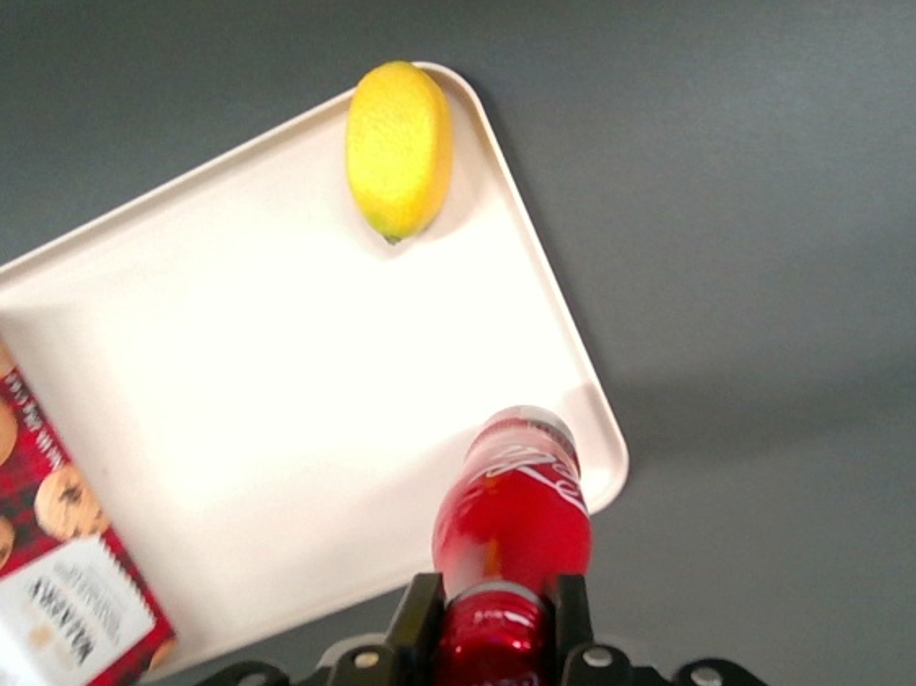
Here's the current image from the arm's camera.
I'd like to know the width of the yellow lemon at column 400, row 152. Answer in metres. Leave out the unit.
0.051
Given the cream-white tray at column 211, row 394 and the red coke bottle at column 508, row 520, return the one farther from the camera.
cream-white tray
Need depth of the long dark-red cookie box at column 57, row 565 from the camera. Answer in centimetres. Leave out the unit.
34.4
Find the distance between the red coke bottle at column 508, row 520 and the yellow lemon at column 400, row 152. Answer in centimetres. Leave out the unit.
19.0
